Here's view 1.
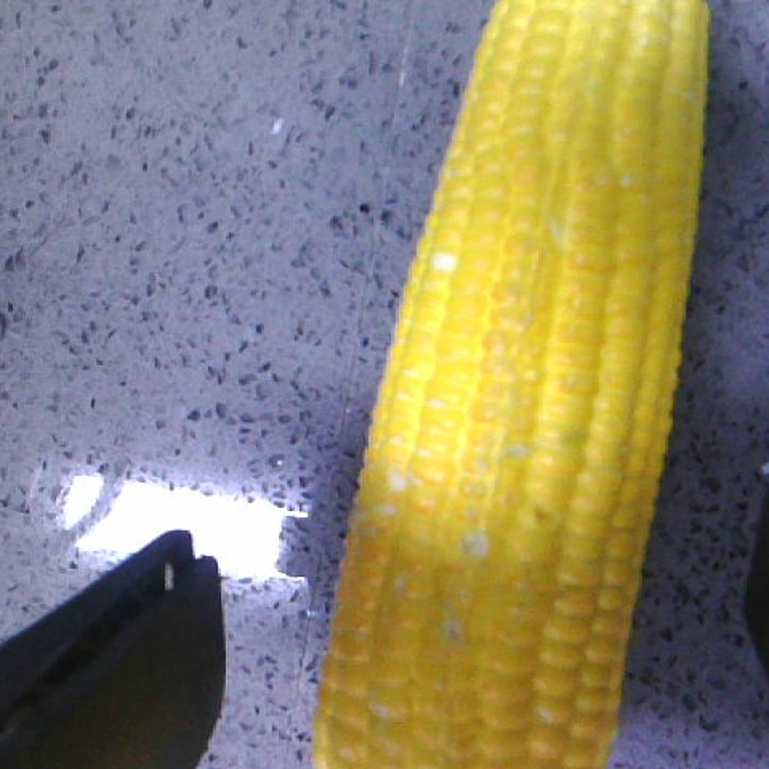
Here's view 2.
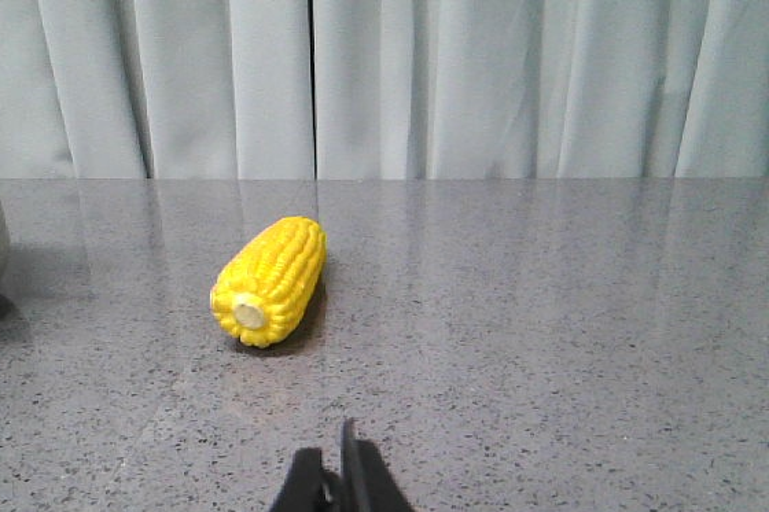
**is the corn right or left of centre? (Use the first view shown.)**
Right

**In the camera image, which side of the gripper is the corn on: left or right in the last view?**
Left

